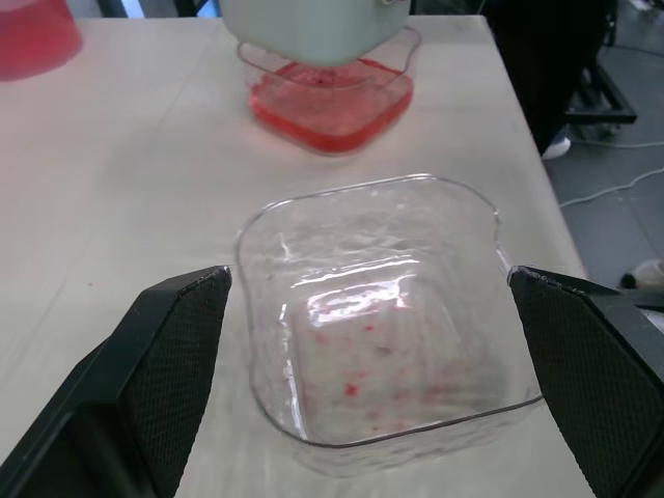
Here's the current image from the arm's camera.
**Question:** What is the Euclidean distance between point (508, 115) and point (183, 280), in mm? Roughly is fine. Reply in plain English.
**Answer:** The distance is about 442 millimeters.

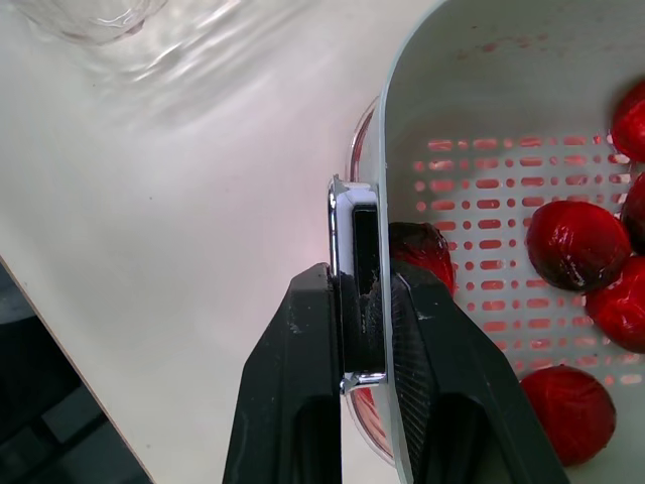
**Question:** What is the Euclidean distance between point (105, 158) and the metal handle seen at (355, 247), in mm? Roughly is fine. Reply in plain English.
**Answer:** The distance is about 173 millimeters.

